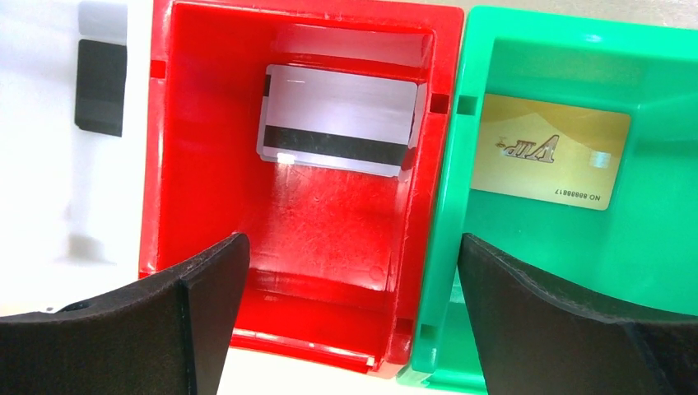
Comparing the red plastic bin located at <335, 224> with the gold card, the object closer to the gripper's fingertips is the red plastic bin.
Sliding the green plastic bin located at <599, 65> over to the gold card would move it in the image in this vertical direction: down.
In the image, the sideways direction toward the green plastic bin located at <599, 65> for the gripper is right.
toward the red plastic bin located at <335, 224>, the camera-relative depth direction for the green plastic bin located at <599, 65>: farther
